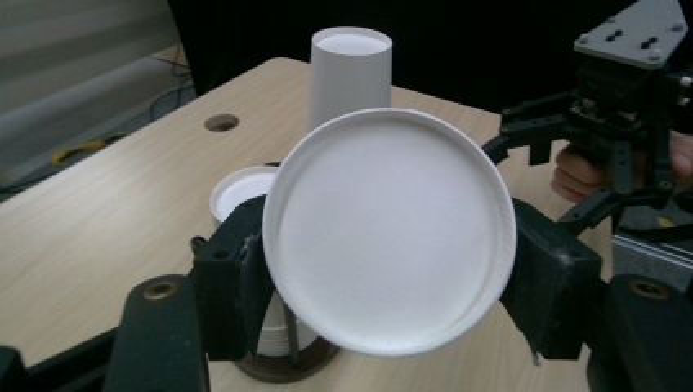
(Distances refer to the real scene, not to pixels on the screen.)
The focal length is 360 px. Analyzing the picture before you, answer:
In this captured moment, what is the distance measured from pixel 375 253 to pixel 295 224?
0.76 inches

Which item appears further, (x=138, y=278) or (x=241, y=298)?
(x=138, y=278)

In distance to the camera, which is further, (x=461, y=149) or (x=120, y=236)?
(x=120, y=236)

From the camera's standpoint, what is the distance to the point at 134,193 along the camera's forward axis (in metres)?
0.402

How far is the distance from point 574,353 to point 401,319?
0.037 metres

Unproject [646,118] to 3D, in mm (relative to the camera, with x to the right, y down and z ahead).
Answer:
(213, -55, 250)

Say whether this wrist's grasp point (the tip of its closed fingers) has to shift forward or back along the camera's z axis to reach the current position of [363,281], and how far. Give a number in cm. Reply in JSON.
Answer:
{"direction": "back", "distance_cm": 3.5}

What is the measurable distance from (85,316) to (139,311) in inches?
12.06

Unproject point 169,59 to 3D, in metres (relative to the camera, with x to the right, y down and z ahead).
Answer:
(-0.949, -0.730, 1.880)

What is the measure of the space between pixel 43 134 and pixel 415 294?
1.908 meters

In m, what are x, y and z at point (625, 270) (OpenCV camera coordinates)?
(0.905, 0.241, 1.144)

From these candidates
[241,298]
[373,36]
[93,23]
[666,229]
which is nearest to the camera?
[241,298]

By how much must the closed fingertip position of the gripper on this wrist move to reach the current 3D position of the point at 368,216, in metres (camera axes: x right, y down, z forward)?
(-0.005, -0.003, -0.033)

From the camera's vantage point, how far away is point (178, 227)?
0.368 metres

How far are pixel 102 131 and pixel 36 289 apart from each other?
1621 mm

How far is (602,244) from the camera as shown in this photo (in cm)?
37.6

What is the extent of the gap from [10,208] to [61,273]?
0.419 ft

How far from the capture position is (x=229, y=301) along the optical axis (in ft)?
0.234

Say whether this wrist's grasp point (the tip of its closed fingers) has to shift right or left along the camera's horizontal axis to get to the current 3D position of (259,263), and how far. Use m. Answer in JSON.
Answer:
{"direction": "left", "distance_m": 0.030}

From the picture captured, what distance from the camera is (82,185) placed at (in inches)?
16.04

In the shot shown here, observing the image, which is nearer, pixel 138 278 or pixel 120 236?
pixel 138 278

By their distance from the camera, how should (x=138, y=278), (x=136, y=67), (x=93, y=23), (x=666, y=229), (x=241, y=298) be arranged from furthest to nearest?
(x=136, y=67), (x=93, y=23), (x=666, y=229), (x=138, y=278), (x=241, y=298)

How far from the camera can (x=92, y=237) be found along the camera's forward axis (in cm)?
35.3

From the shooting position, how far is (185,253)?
0.344 m

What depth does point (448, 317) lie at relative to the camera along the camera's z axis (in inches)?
2.98

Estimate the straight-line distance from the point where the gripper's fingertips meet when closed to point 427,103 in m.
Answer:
0.509

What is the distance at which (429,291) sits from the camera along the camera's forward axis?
0.254 ft
